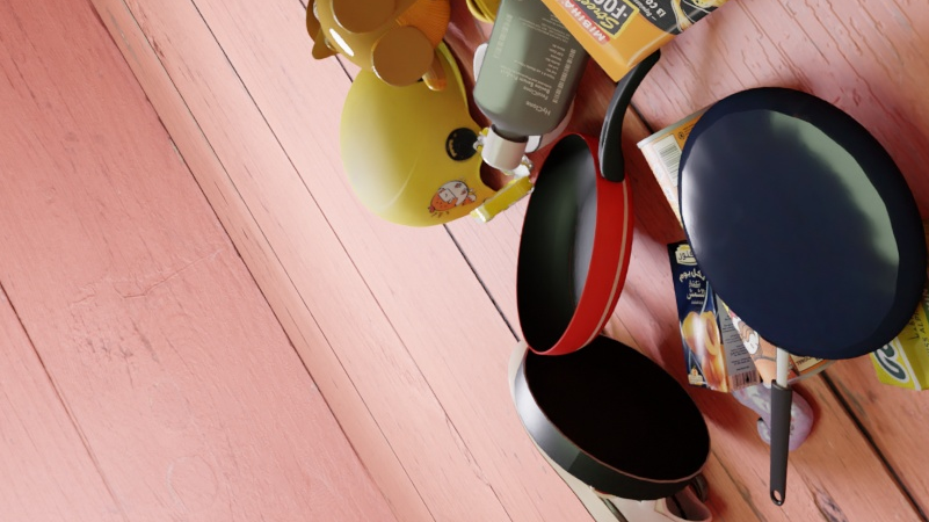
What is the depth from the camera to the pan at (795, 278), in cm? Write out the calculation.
Edge pixels: (750, 89), (779, 503)
True size across the view ≈ 29.8 cm
Apparent size = sqrt((779 - 750)^2 + (503 - 89)^2) = 415 px
Focal length ≈ 1060 px
Depth = focal length * true size / apparent size = 1060 * 29.8 / 415 = 76.1 cm
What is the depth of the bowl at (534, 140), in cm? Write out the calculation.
Edge pixels: (472, 58), (565, 127)
True size across the view ≈ 11.0 cm
Apparent size = sqrt((565 - 472)^2 + (127 - 58)^2) = 116 px
Depth = focal length * true size / apparent size = 1060 * 11.0 / 116 = 100.5 cm
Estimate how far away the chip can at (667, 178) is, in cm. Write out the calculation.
Edge pixels: (669, 125), (798, 381)
True size across the view ≈ 22.3 cm
Apparent size = sqrt((798 - 669)^2 + (381 - 125)^2) = 287 px
Depth = focal length * true size / apparent size = 1060 * 22.3 / 287 = 82.4 cm
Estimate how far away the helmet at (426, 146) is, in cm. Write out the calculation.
Edge pixels: (368, 70), (419, 227)
True size across the view ≈ 19.5 cm
Apparent size = sqrt((419 - 368)^2 + (227 - 70)^2) = 165 px
Depth = focal length * true size / apparent size = 1060 * 19.5 / 165 = 125.3 cm
